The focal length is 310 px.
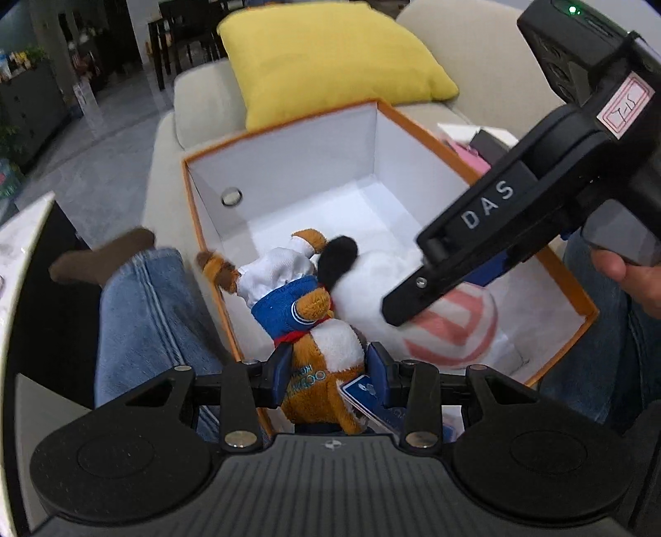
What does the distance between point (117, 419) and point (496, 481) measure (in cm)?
8.7

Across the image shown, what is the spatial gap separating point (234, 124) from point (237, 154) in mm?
315

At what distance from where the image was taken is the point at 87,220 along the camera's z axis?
0.969m

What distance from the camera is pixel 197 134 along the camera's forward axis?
507 mm

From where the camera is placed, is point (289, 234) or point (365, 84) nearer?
point (289, 234)

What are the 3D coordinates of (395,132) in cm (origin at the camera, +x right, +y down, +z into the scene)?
(6.2, -15.0, 27.7)

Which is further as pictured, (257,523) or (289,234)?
(289,234)

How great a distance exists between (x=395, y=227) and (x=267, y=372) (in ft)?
0.784

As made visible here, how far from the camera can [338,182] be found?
346 millimetres

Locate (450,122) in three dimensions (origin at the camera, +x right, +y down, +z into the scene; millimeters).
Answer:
(203, -282, 459)

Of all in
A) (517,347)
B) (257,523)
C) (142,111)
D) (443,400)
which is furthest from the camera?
(142,111)

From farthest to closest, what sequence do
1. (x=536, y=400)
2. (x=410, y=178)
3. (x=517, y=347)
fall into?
1. (x=410, y=178)
2. (x=517, y=347)
3. (x=536, y=400)

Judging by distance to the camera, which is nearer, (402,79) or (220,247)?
(220,247)

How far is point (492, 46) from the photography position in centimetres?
40.3

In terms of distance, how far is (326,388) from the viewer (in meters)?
0.129

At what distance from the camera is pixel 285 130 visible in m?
0.270

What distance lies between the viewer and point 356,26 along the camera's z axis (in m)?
0.441

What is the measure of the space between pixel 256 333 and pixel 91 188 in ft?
4.985

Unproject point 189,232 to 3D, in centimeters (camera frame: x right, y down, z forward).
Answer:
(-17.3, -6.0, 33.3)

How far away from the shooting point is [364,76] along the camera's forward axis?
45.2 centimetres

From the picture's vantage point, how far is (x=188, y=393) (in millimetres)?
79

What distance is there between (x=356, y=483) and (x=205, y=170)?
0.947 feet

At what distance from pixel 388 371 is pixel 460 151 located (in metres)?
0.299
